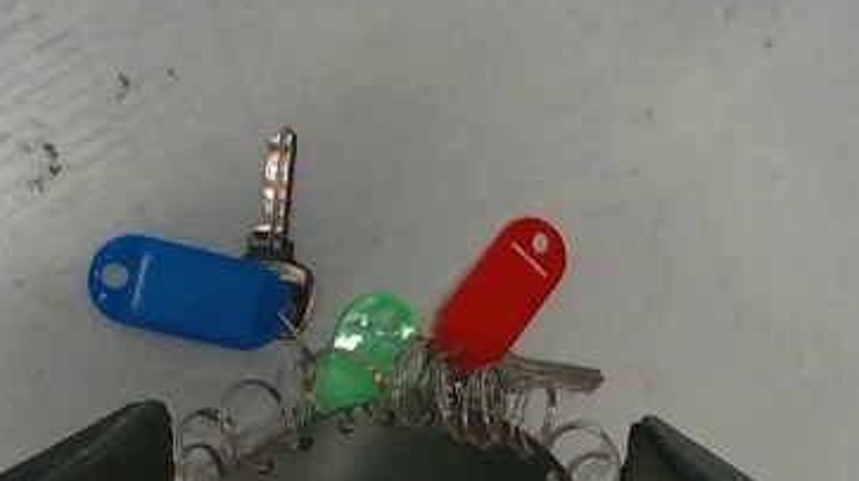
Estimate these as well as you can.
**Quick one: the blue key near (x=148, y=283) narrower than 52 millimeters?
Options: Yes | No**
Yes

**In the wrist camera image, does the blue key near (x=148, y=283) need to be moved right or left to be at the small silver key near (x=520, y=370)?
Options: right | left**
right

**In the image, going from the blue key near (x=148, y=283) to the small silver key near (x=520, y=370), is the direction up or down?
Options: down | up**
down

